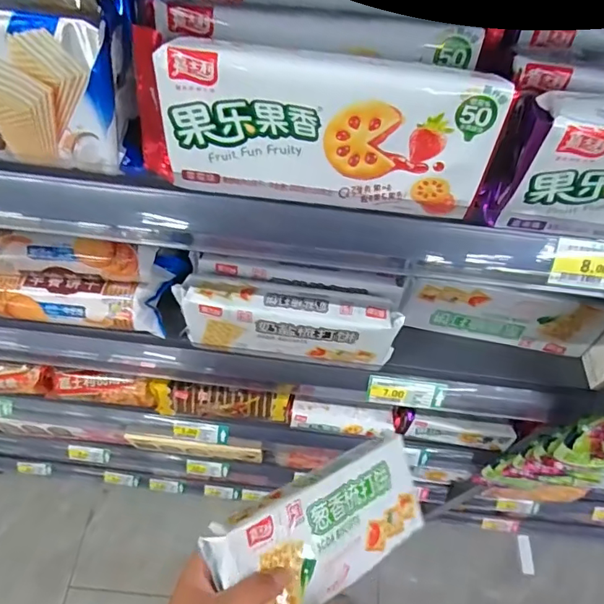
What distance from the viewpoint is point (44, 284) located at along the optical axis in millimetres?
559

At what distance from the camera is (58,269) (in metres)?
0.540

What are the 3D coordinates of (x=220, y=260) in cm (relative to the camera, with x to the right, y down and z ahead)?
(-9.2, -4.7, 54.3)

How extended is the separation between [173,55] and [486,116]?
19.5cm

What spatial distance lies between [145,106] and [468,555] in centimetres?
130.9

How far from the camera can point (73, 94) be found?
0.324 m

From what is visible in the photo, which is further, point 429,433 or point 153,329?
point 429,433

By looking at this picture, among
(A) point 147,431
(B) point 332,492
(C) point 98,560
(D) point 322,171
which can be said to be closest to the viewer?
(D) point 322,171

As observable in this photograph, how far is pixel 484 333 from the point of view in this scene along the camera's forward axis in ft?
1.935

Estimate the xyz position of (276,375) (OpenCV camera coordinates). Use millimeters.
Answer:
(-41, 120, 783)

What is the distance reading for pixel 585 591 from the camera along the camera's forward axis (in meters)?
1.206

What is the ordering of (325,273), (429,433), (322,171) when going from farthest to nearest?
(429,433)
(325,273)
(322,171)

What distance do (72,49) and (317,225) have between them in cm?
33.6

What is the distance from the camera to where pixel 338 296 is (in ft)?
1.741

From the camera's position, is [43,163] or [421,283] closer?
[43,163]

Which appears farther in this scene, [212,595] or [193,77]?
[212,595]

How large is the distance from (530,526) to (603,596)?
0.218 meters

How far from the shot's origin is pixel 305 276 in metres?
0.534

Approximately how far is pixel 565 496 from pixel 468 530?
409 mm

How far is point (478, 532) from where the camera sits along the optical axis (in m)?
1.251

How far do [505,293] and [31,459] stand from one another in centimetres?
123.9

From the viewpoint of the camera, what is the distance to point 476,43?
0.323 meters

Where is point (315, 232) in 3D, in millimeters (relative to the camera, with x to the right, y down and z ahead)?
(17, -85, 592)
